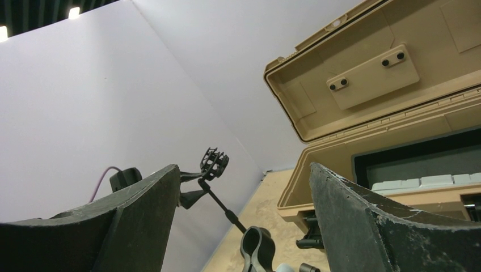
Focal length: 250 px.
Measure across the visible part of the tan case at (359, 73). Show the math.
Real size ≈ 30.1 cm
Edge pixels: (329, 23), (402, 143)
Size in the image = √((402 − 329)² + (143 − 23)²) = 140 px
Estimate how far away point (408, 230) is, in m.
0.06
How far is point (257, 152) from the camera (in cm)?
110.6
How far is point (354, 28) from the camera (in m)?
0.50
